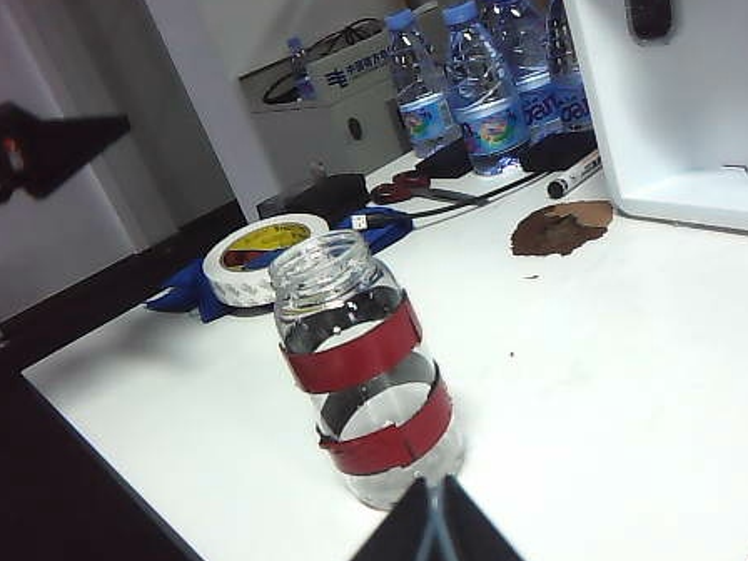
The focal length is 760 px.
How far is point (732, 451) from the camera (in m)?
0.324
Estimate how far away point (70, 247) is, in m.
4.010
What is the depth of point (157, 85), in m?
4.091
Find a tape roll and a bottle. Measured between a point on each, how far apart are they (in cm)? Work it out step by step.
Tape roll: at (237, 286), depth ≈ 63.5 cm
Bottle: at (483, 97), depth ≈ 73.4 cm
Gap in the image plane ≈ 28.2 cm
Depth gap = 73.4 - 63.5 = 9.9 cm
Distance = √(gap in the image plane² + depth gap²) = √(28.2² + 9.9²) = 29.9 cm
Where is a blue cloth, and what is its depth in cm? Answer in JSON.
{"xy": [186, 291], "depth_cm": 73.4}
